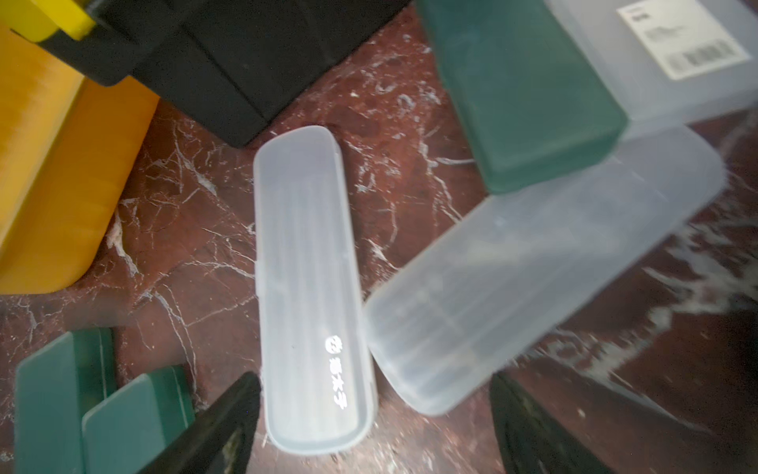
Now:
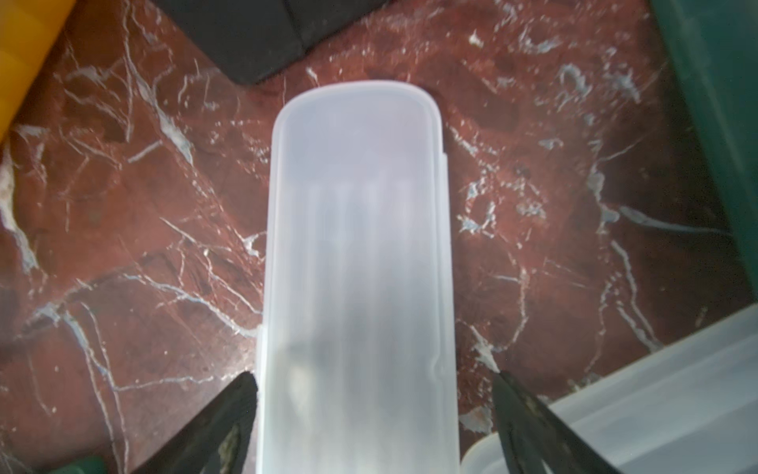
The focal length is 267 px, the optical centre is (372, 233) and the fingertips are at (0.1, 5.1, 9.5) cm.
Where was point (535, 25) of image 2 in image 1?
[383, 79]
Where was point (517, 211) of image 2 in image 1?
[385, 174]
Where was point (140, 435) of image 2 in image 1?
[201, 347]
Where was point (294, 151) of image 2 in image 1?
[265, 173]
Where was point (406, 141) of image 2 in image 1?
[322, 154]
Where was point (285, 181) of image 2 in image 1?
[262, 190]
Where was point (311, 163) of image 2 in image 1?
[275, 177]
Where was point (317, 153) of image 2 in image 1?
[277, 171]
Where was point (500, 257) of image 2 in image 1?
[379, 200]
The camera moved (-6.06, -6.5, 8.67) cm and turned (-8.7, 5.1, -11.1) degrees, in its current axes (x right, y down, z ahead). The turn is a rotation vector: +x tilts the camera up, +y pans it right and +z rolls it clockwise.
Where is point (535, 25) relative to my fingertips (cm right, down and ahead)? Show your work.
Match in image 1: (383, 79)
Lens distortion: small
Without the rotation = (383, 79) rotated by (8.7, -5.1, 11.1) degrees = (396, 24)
Shift in x = 396 - 535 = -139 px
Pixels from centre = 396 - 372 = 24 px
Depth = (focal length * move right - pixels from centre * move ahead) / shift = (267 * (-6.06) - 24 * 8.67) / (-139) = (-1618.02 - 208.08) / (-139) = -1826.1 / (-139) = 13.1 cm
Right of the camera ≈ 8.0 cm
Down from the camera ≈ -9.5 cm
From the fingertips = (right, down, depth) - fingertips = (8.0, -9.5, 13.1) - (0.1, 5.1, 9.5) = (7.9, -14.6, 3.6) cm
Between the fingers? no
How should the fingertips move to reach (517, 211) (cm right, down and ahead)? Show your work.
Match in image 1: (385, 174)
Lens distortion: small
Without the rotation = (385, 174) rotated by (8.7, -5.1, 11.1) degrees = (377, 132)
Shift in x = 377 - 517 = -140 px
Pixels from centre = 377 - 372 = 5 px
Depth = (focal length * move right - pixels from centre * move ahead) / shift = (267 * (-6.06) - 5 * 8.67) / (-140) = (-1618.02 - 43.35) / (-140) = -1661.37 / (-140) = 11.9 cm
Right of the camera = (x - centre x) * depth / focal length = (517 - 372) * 11.9 / 267 = 6.5 cm
Down from the camera = (y - centre y) * depth / focal length = (211 - 233) * 11.9 / 267 = -1.0 cm
From the fingertips = (right, down, depth) - fingertips = (6.5, -1.0, 11.9) - (0.1, 5.1, 9.5) = (6.4, -6.1, 2.4) cm
Between the fingers? no
